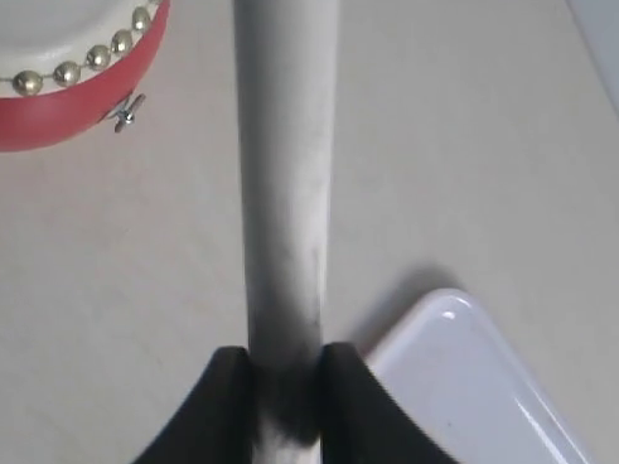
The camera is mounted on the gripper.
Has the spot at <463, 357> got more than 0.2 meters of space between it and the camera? yes
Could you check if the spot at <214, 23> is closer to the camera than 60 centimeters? yes
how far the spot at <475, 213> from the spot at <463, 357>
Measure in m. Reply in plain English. The 3D distance between the spot at <475, 213> and the spot at <463, 357> comes to 0.094 meters.
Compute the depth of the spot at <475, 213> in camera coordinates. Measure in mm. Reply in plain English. Along the camera's viewing axis, the spot at <475, 213> is 417 millimeters out.
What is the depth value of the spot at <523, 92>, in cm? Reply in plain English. The spot at <523, 92> sits 44.6 centimeters from the camera.
